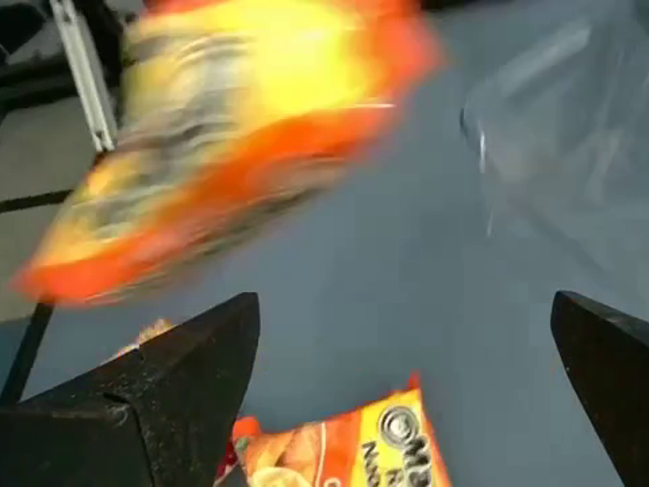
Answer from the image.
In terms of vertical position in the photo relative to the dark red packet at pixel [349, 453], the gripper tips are further up.
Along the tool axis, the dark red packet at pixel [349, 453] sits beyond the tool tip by 8 cm.
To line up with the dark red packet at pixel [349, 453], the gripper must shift left.
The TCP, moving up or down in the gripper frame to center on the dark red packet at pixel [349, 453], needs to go 13 cm down.
